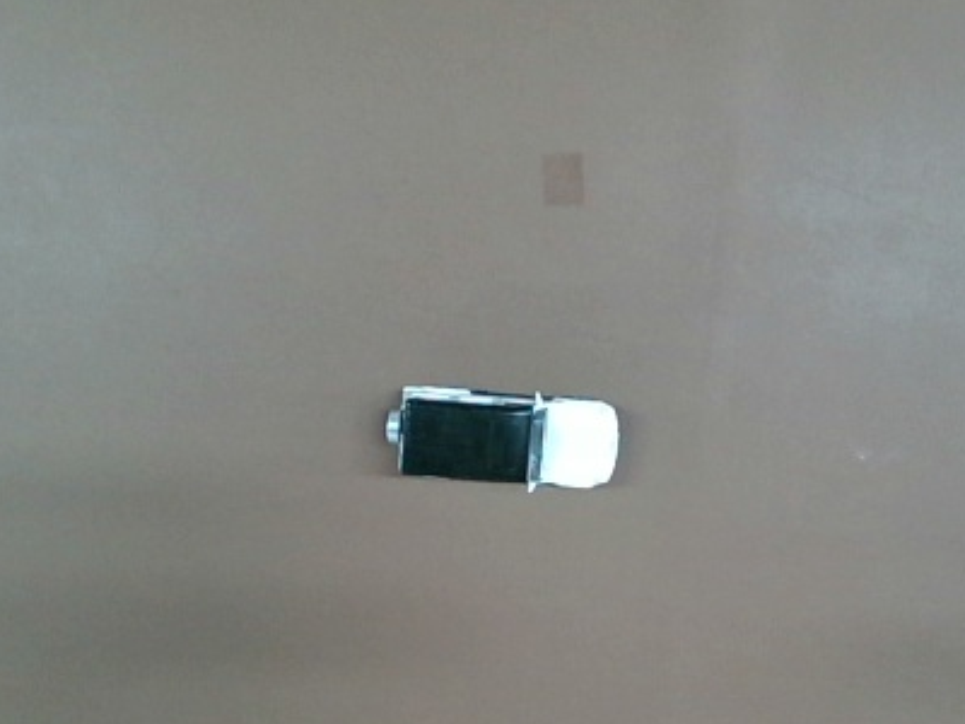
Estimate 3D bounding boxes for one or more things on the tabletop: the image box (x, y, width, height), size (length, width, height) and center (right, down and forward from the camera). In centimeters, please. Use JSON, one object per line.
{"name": "white toy car", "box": [386, 386, 234, 104], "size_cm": [12.9, 5.1, 4.1], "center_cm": [1.3, 4.2, 54.2]}

